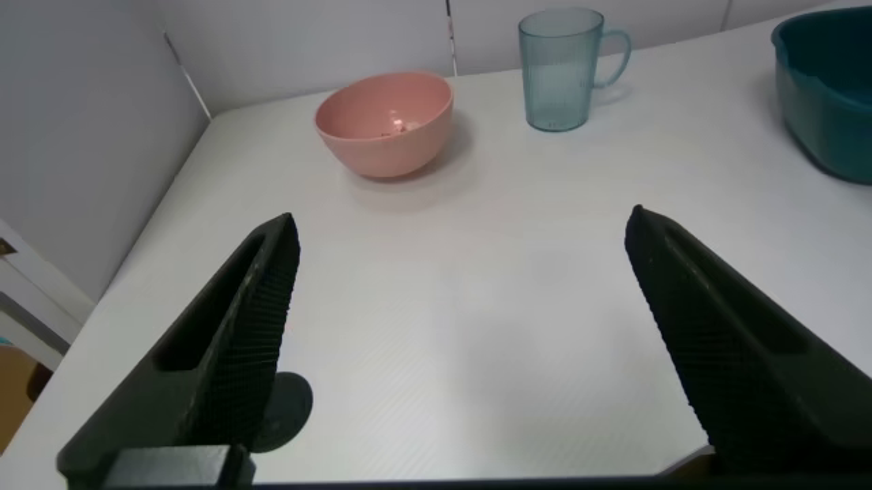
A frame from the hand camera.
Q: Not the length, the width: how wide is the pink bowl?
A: I'd put it at 14.4 centimetres.
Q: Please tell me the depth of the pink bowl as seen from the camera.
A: I'd estimate 52.5 centimetres.
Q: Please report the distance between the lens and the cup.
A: Somewhere near 41.6 centimetres.
